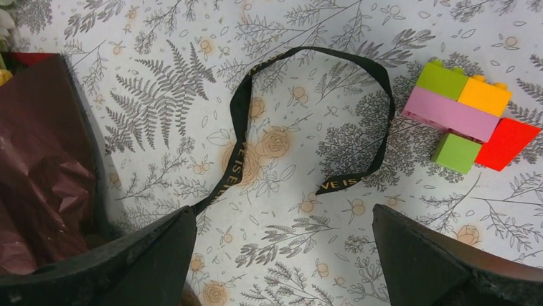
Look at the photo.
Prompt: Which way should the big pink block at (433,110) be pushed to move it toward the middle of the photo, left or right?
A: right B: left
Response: B

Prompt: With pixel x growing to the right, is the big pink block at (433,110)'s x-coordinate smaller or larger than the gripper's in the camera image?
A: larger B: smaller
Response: A

